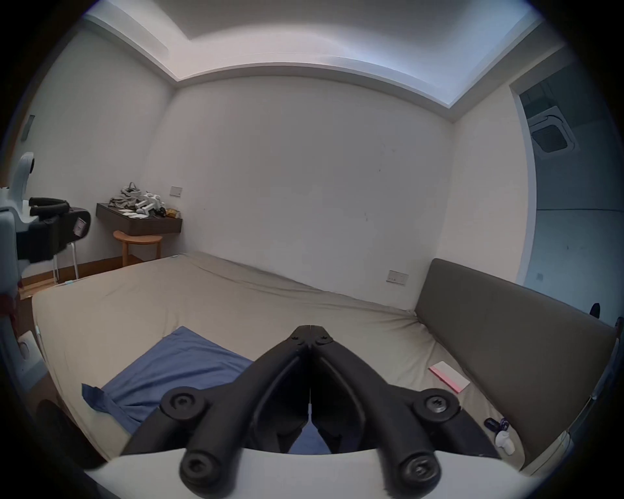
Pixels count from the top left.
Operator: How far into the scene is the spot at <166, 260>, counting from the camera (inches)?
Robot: It's 42.1 in away.
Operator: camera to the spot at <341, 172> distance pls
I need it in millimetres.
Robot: I'd say 1330 mm.
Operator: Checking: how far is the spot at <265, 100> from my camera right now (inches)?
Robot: The spot at <265, 100> sits about 51.0 in away.
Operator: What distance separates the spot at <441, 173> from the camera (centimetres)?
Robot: Somewhere near 124.8 cm.
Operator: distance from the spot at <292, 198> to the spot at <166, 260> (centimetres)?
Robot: I get 106.9 cm.
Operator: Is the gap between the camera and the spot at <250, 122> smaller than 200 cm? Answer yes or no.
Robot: yes
